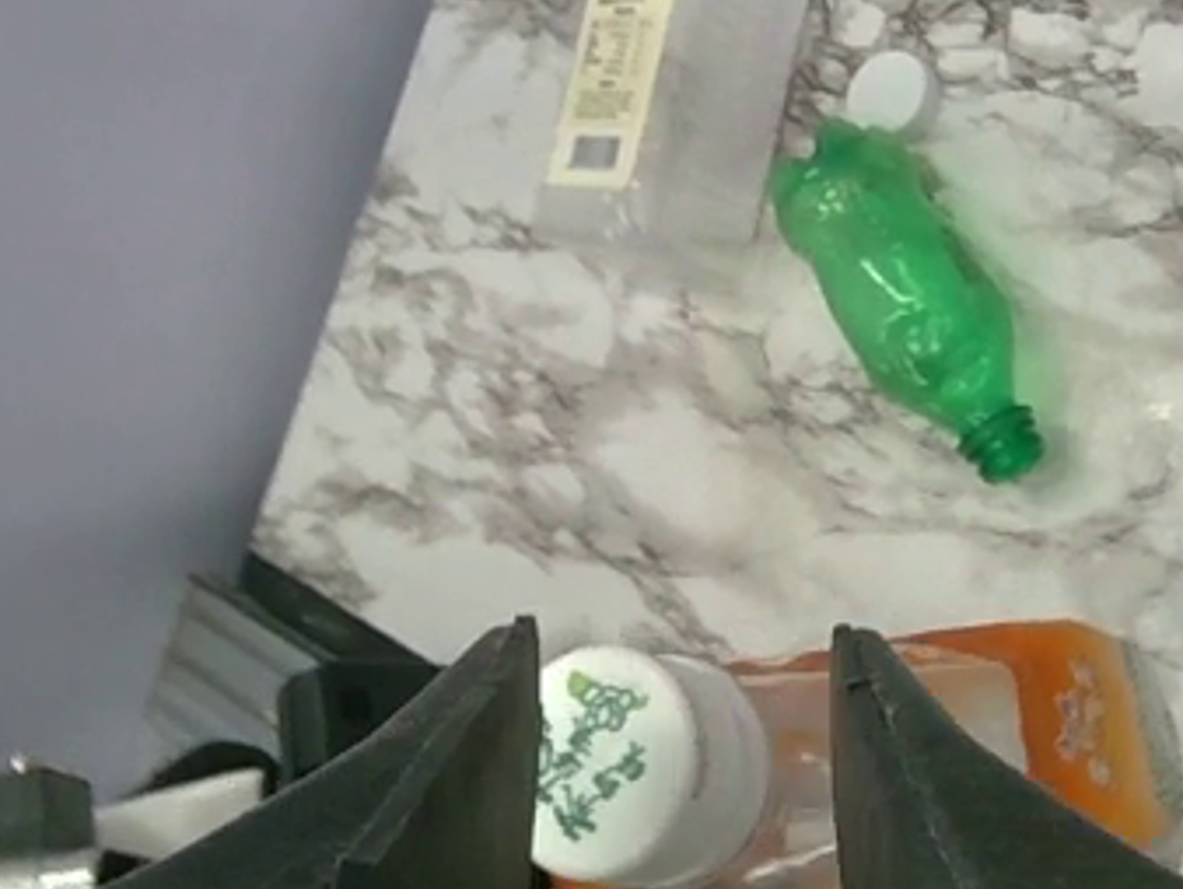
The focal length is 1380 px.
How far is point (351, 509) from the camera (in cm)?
76.6
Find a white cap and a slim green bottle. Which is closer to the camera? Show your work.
White cap: pixel (656, 743), depth ≈ 16.8 cm
Slim green bottle: pixel (922, 316), depth ≈ 52.2 cm
Comparison: 16.8 < 52.2
Closer to the camera: white cap
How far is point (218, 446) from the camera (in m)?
0.810
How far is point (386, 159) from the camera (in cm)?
79.4
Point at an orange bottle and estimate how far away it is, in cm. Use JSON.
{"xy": [680, 838], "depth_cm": 16.8}
